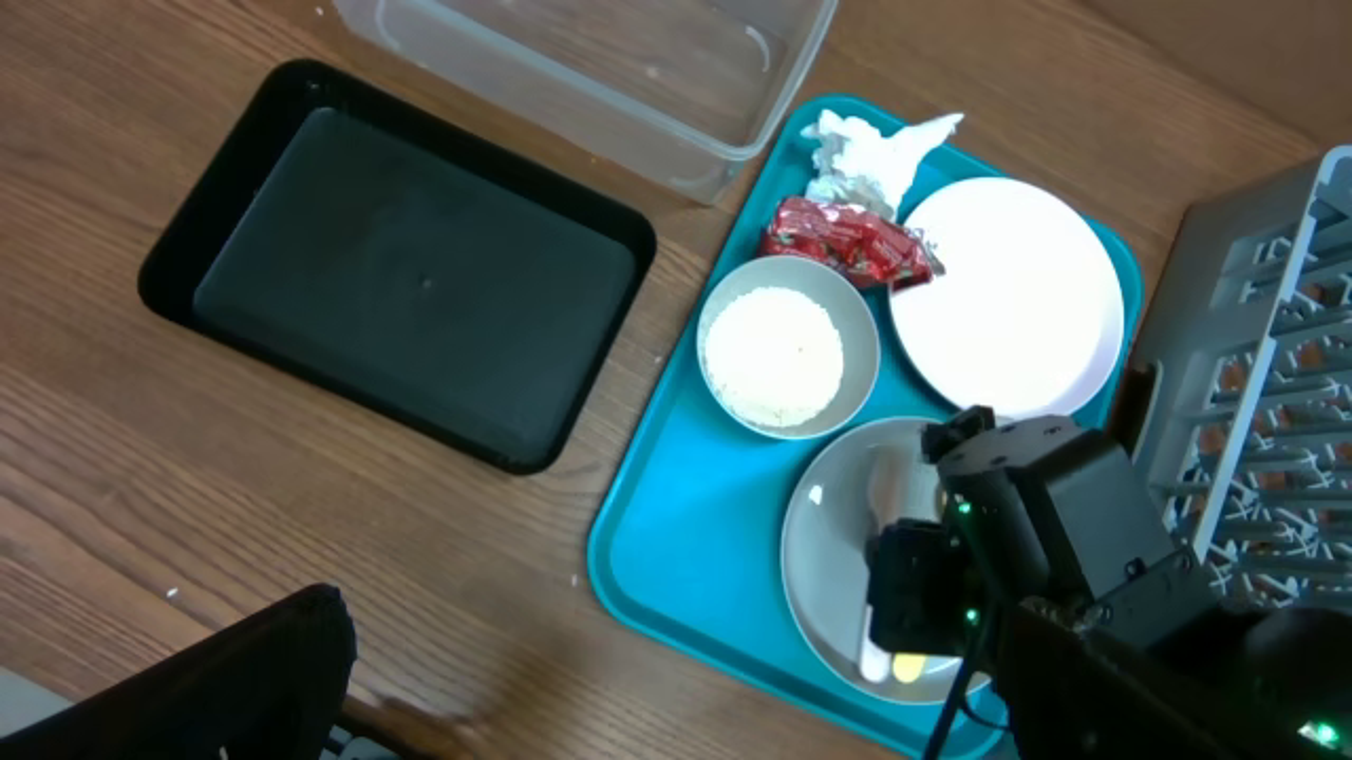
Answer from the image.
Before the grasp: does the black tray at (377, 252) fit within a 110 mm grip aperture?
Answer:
no
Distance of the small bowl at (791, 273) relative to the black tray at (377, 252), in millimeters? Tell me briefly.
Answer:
It comes to 277 mm.
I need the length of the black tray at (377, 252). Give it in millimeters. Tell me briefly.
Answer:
Roughly 273 mm.
